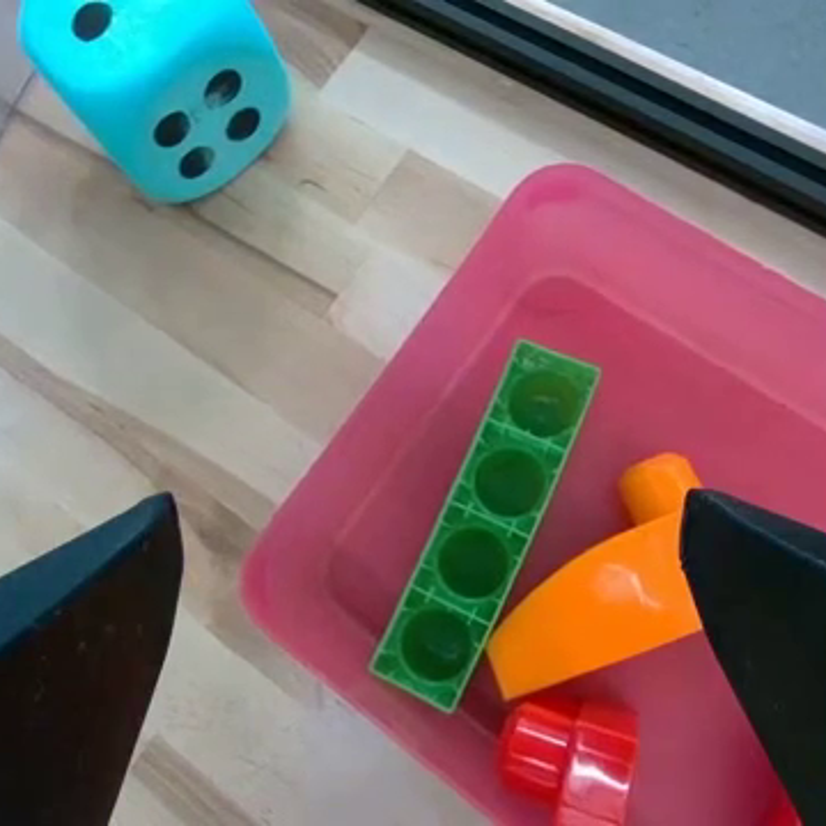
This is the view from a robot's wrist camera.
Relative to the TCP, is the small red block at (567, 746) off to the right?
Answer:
yes
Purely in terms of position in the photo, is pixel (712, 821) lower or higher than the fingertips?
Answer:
lower
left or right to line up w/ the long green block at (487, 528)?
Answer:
right
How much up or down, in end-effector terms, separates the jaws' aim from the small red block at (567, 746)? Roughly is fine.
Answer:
11 centimetres down
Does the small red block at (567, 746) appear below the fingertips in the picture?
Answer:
yes
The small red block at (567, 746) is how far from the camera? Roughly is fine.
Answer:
22 centimetres
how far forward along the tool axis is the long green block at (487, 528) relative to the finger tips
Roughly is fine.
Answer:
13 centimetres
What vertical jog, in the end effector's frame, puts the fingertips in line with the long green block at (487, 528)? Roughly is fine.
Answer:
7 centimetres down
